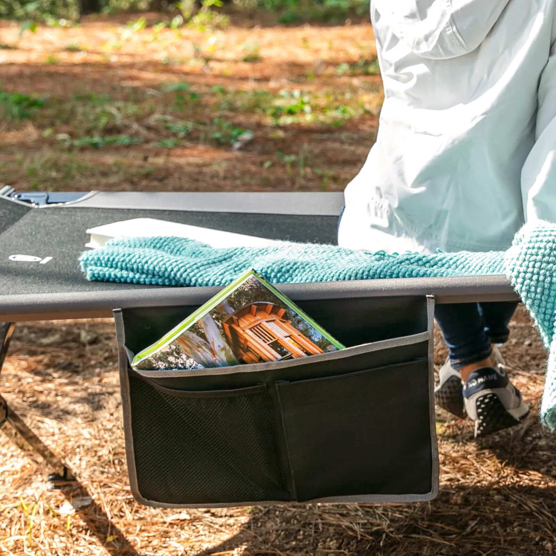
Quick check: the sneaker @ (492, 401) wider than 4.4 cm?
yes
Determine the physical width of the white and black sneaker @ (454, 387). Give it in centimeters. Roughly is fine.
around 8 cm
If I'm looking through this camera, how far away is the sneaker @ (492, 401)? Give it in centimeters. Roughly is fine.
around 189 cm
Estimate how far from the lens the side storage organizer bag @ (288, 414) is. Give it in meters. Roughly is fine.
around 1.51 m
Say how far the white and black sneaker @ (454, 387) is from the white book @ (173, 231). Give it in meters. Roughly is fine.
around 0.59 m
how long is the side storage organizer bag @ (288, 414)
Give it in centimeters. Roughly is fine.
around 43 cm
